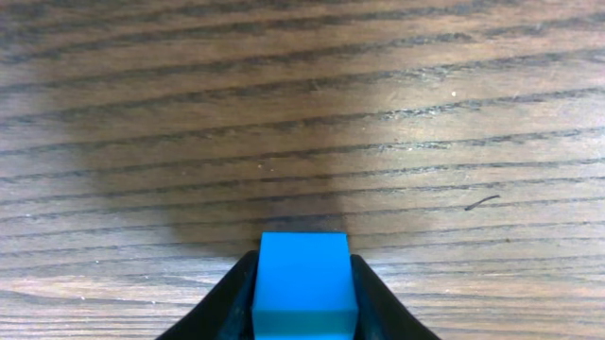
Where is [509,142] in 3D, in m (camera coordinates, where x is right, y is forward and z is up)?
(0.054, 0.080, 0.008)

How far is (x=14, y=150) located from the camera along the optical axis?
7.9 centimetres

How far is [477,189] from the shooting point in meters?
0.089

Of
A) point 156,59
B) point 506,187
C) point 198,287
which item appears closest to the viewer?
point 156,59

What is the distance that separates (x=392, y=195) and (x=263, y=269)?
4.2 cm

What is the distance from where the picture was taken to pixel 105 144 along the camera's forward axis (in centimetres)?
7.9

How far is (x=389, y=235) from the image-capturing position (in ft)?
0.322

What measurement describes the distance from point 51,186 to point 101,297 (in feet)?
0.159

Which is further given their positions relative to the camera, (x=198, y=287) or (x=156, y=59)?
(x=198, y=287)

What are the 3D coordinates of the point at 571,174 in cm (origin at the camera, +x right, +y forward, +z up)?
(7.6, 8.6, 0.0)

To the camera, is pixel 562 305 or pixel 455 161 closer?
pixel 455 161

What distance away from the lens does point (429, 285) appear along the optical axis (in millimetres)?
112

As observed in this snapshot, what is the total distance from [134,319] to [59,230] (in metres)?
0.047

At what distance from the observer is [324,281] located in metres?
0.078

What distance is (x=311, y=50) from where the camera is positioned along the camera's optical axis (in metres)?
0.067

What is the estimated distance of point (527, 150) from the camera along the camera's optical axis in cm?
8.2
